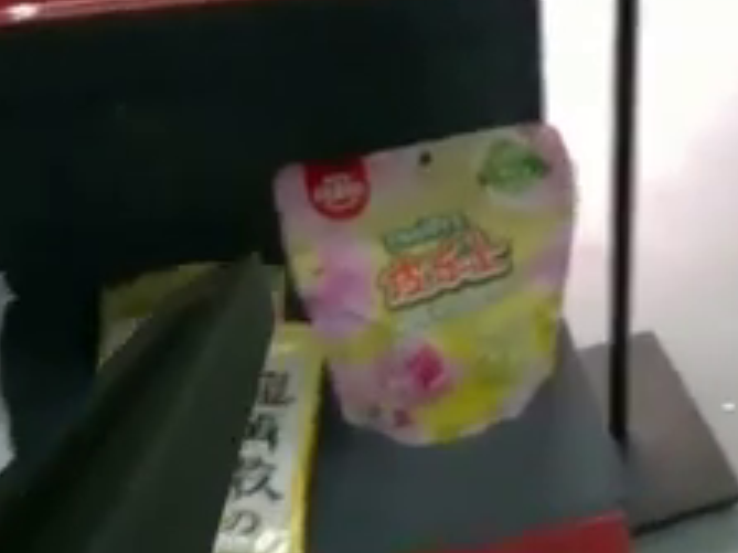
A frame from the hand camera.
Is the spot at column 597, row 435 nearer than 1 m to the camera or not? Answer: Yes
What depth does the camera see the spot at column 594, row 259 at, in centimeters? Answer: Its depth is about 153.3 cm.
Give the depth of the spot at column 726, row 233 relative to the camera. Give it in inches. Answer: Estimated at 60.9 in.
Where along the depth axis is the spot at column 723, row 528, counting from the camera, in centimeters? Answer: Looks like 119.6 cm.
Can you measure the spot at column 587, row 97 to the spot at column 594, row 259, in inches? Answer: Estimated: 17.1 in.
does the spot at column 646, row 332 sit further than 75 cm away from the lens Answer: Yes
